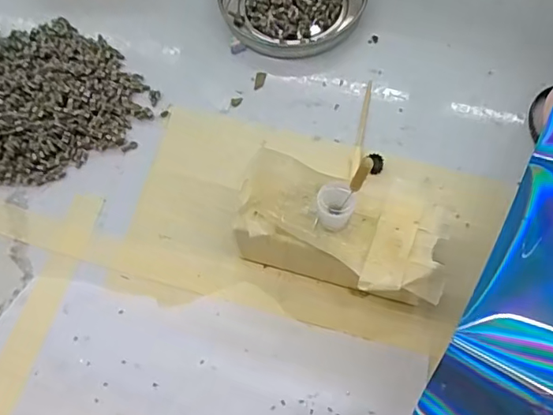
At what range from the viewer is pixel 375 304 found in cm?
21.9

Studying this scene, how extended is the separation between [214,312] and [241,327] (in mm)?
13

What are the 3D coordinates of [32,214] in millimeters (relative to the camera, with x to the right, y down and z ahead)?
(-114, 4, 253)

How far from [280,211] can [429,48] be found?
139 millimetres

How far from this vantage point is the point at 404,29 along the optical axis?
11.32 inches

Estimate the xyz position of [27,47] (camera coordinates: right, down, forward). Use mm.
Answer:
(-131, -83, 292)

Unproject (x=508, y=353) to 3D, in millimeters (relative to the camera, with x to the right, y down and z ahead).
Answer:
(73, 46, 159)

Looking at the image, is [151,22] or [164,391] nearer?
[164,391]

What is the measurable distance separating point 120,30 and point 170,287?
0.501 ft

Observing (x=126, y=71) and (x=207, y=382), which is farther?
(x=126, y=71)

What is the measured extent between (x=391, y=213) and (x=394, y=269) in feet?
0.077

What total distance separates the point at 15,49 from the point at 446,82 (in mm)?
226

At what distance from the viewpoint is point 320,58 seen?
11.19 inches

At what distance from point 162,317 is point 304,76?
142mm

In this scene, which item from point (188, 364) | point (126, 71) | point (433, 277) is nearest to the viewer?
point (433, 277)

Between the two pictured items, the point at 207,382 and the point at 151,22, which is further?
the point at 151,22

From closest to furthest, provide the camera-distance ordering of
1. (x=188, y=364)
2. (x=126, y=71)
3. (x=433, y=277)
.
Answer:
(x=433, y=277), (x=188, y=364), (x=126, y=71)

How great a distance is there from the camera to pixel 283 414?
7.97 inches

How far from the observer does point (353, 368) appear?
0.685 feet

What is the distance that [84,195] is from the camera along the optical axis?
25.5 cm

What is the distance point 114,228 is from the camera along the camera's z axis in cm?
24.8

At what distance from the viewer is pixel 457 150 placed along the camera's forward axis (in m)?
0.255

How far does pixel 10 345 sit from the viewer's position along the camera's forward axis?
0.732ft
